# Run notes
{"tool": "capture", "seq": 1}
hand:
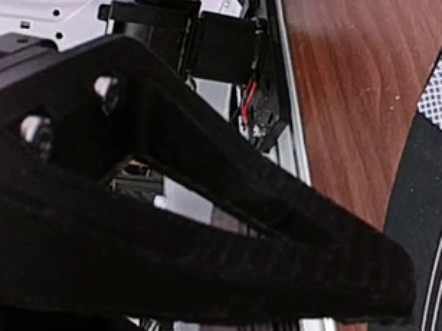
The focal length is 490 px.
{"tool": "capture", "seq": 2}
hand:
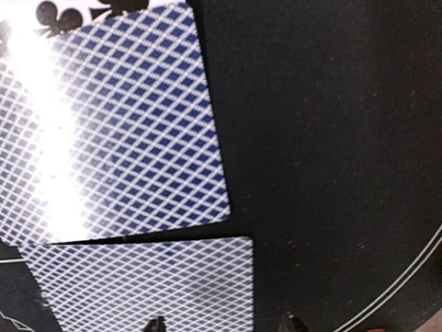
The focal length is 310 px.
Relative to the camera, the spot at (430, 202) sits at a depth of ten centimetres.
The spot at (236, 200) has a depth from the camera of nine centimetres.
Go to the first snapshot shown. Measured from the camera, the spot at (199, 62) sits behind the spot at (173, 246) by thirty-six centimetres.
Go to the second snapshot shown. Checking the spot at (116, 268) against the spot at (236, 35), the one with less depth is the spot at (236, 35).
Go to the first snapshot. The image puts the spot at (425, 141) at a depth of twenty-one centimetres.
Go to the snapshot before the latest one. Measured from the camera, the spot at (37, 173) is seven centimetres away.
